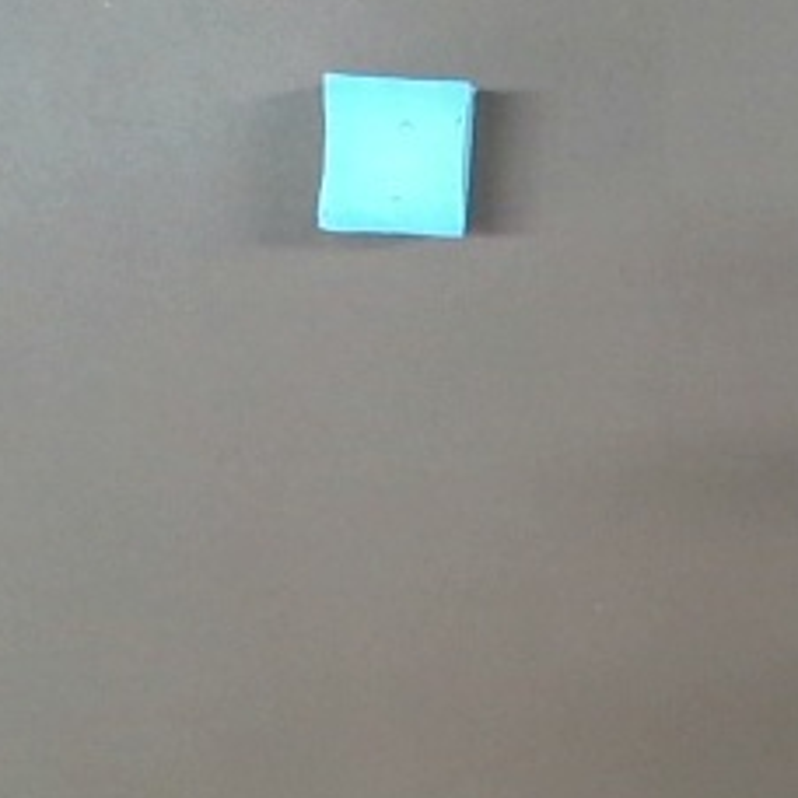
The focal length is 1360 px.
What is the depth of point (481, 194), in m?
0.600
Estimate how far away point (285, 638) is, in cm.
63.9
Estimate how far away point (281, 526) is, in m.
0.628
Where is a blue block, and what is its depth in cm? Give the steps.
Position in the image: (397, 131)
Edges: (392, 231), (399, 77)
Span in pixels = sqrt((399 - 392)^2 + (231 - 77)^2) = 154 px
True span: about 6.1 cm
Distance = focal length * true span / span in pixels = 1360 * 6.1 / 154 = 53.9 cm
